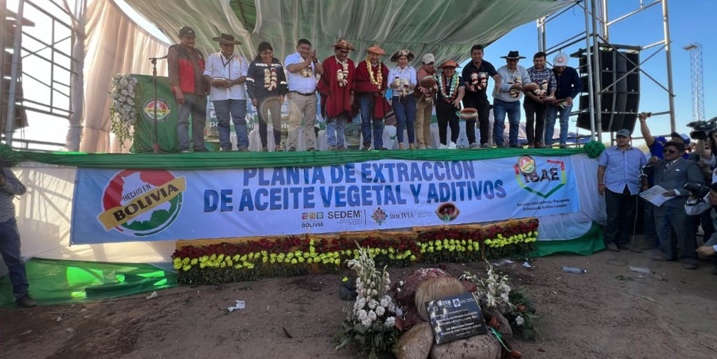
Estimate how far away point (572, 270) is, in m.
4.70
